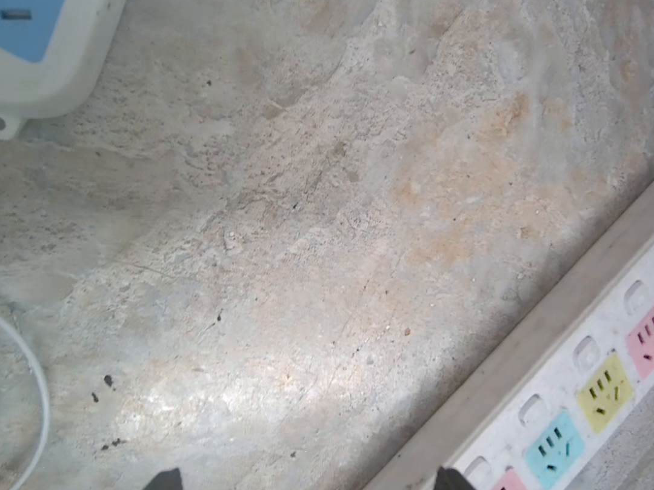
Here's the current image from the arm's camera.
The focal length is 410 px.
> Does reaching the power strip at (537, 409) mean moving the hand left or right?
Right.
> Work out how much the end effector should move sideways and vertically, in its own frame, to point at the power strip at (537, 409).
Move 11.7 cm to the right and 7.6 cm down.
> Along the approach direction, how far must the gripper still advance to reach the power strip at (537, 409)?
9.1 cm more.
